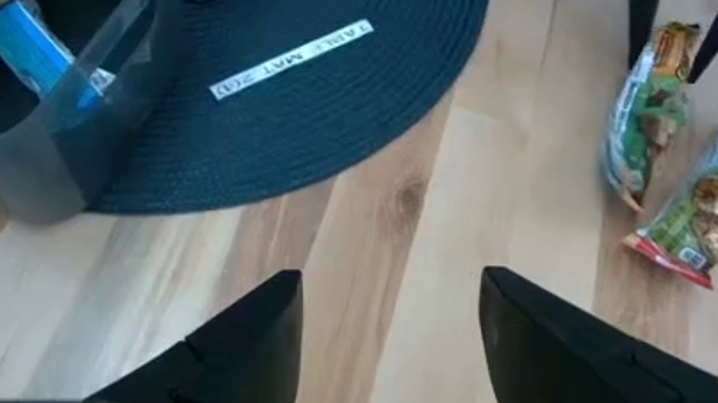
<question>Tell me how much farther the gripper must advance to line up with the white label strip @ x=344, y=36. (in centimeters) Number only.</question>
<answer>23.4</answer>
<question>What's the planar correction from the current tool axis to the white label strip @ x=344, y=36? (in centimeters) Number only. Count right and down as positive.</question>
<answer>[-1.0, -2.9]</answer>
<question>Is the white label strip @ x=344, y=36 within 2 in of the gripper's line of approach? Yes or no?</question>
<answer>yes</answer>
